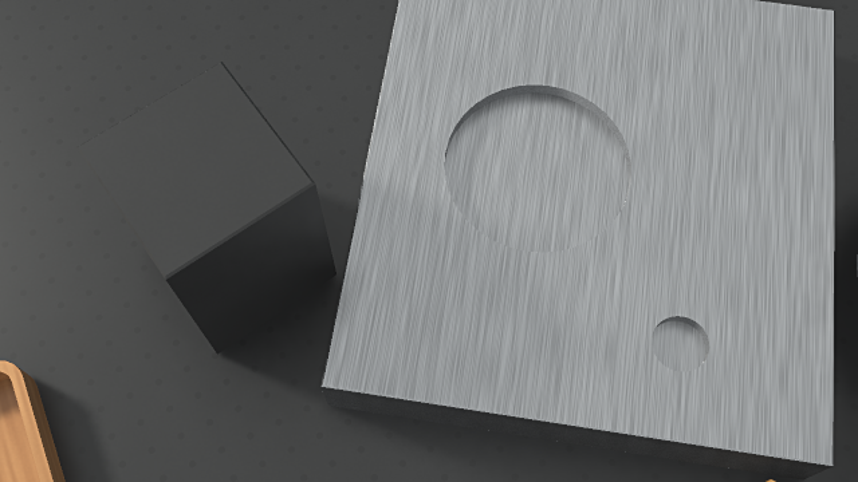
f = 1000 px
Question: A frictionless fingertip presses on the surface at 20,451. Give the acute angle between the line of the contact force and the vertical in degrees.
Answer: 0°

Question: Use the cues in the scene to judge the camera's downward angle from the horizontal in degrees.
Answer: 68°

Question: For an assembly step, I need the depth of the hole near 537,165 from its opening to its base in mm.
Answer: 5 mm

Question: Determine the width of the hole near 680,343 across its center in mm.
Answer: 15 mm

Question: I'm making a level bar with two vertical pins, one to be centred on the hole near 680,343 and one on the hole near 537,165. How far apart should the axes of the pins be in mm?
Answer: 63 mm

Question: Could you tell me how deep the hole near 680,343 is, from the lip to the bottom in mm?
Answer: 4 mm

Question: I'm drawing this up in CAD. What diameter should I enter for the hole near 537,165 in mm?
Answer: 53 mm

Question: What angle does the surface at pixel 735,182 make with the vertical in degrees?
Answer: 90°

